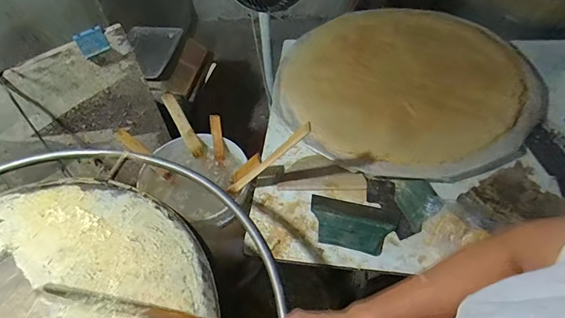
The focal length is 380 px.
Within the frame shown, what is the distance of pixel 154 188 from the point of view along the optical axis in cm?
99.5

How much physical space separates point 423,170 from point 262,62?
804mm

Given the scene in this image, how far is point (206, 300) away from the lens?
56.1cm

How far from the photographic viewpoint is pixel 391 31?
1217 mm

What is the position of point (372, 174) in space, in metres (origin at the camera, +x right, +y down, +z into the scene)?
(0.211, 0.038, 0.919)

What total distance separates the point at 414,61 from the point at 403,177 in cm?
48.1

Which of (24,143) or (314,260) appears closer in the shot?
(314,260)

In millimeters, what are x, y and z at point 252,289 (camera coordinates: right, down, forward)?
(-92, 394, 1134)

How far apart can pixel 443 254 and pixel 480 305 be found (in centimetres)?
47.5

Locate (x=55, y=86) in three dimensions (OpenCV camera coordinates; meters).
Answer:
(-0.550, -0.176, 0.905)

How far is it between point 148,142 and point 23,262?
21.61 inches

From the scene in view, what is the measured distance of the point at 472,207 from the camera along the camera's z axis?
0.81 metres

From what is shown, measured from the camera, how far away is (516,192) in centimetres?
87.0

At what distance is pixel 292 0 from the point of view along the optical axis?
3.743ft

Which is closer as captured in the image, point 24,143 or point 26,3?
point 24,143

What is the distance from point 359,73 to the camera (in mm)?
1113

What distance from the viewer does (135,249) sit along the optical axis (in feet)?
2.05

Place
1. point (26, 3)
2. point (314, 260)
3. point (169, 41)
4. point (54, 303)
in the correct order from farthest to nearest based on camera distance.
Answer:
point (169, 41)
point (26, 3)
point (314, 260)
point (54, 303)

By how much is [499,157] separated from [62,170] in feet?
3.69

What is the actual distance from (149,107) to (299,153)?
1.489 ft

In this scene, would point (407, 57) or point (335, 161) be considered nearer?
point (335, 161)

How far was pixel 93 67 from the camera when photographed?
93.9 cm

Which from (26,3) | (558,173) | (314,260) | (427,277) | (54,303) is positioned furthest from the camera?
(26,3)
